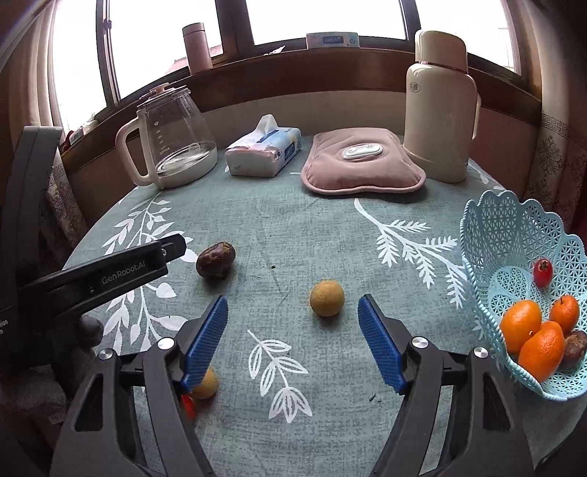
(1) Judging by the image, how wide do you think the dark fruit near (215,262) is?
Solution: 0.03 meters
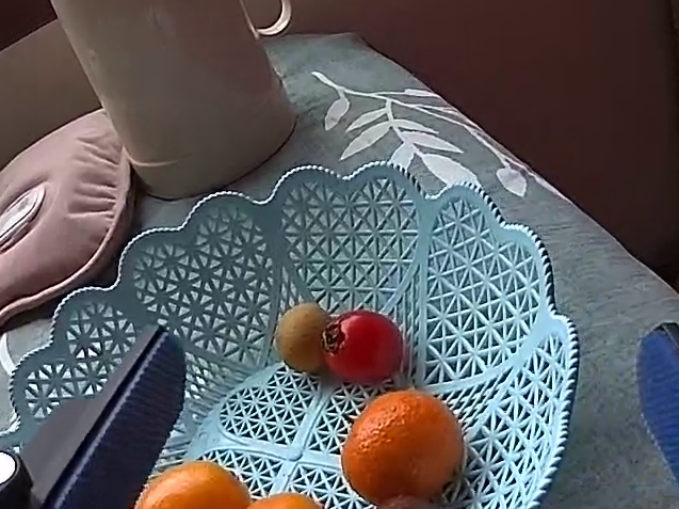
(2) Judging by the image, how wide do you think the small red tomato is?
a. 0.09 meters
b. 0.03 meters
c. 0.02 meters
d. 0.05 meters
Solution: b.
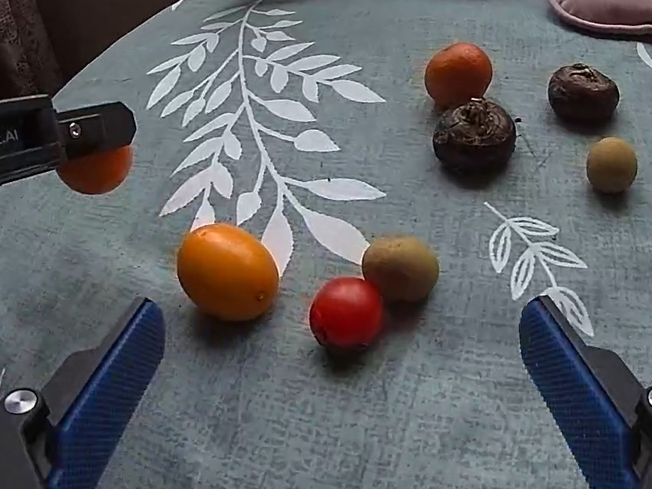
(3) Judging by the image, how wide do you think the orange near (225,272) is?
a. 0.04 meters
b. 0.07 meters
c. 0.03 meters
d. 0.12 meters
Solution: a.
